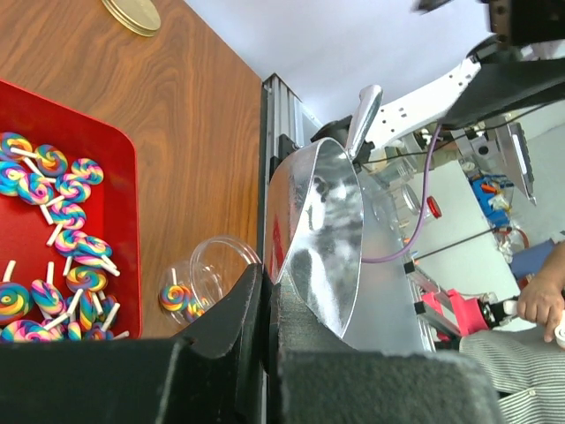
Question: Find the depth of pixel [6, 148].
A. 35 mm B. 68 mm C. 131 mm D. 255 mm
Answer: D

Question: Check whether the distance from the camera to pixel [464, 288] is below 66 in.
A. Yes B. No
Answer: B

